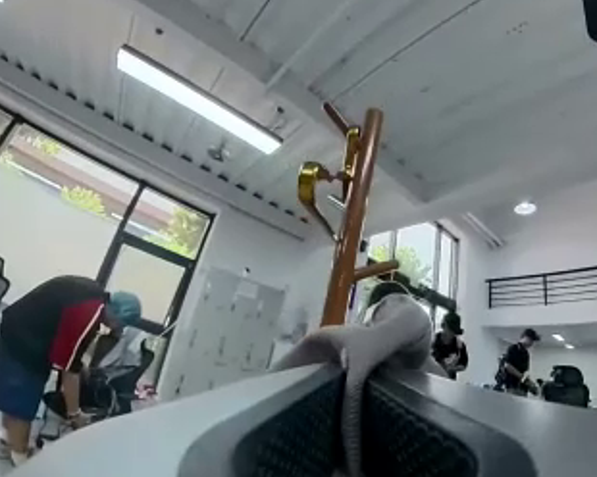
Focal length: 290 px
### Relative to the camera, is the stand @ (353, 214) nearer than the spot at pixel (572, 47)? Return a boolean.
true

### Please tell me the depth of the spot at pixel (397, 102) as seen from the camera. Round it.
~1.76 m

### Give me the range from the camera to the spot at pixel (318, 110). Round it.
~1.91 m

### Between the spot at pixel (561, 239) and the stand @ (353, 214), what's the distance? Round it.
~7.33 m

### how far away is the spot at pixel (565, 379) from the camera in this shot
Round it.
~1.68 m

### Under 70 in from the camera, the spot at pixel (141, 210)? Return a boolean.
false

